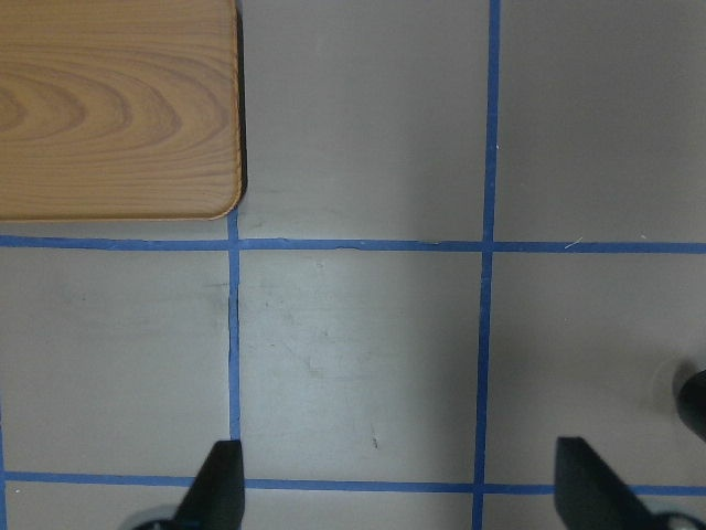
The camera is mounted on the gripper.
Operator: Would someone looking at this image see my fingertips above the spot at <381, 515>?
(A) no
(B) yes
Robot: B
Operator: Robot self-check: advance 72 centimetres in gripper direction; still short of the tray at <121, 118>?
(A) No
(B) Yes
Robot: A
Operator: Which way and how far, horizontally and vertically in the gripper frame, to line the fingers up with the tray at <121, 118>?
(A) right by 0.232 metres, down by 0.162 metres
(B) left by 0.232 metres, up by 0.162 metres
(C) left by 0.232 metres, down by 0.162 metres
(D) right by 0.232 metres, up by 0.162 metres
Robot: B
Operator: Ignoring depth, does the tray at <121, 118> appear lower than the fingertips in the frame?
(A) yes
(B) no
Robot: B
